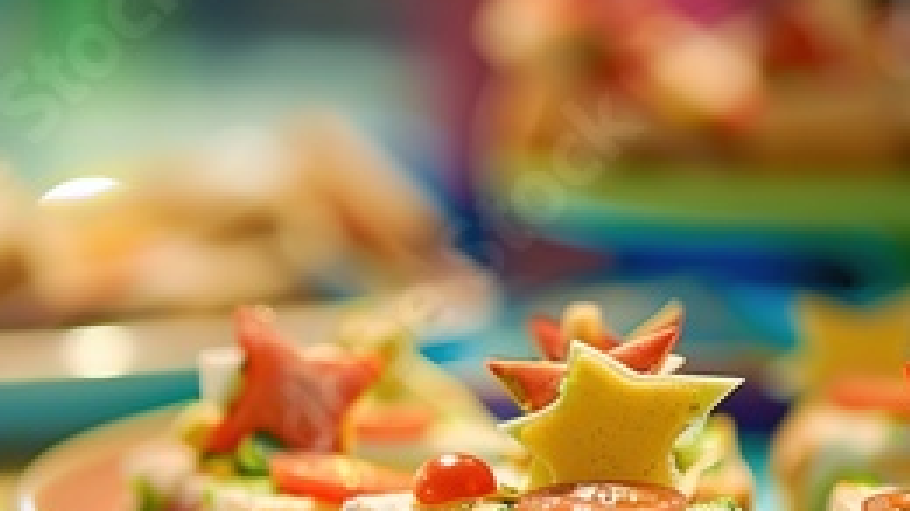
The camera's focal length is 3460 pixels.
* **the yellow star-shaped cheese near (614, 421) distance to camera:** 49.6 centimetres
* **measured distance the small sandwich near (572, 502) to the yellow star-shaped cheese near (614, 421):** 1.7 centimetres
